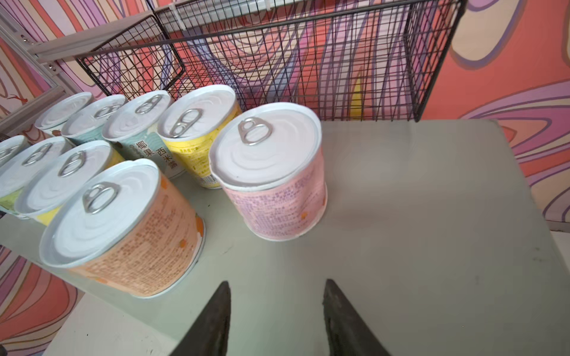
The orange can located at [123, 227] and the pink can located at [271, 184] sit about 0.084 meters from each other.
The camera's distance to the orange can located at [123, 227] comes out to 0.110 meters.
The pink can located at [271, 184] appears at a camera distance of 0.106 meters.
The point at [366, 164] lies at a distance from the point at [421, 233] of about 0.064 meters.
A string stretched from the point at [225, 249] to the point at [125, 17] would measure 0.483 meters.
From the camera's viewpoint, the farther of the point at [430, 127] and the point at [125, 17] is the point at [125, 17].
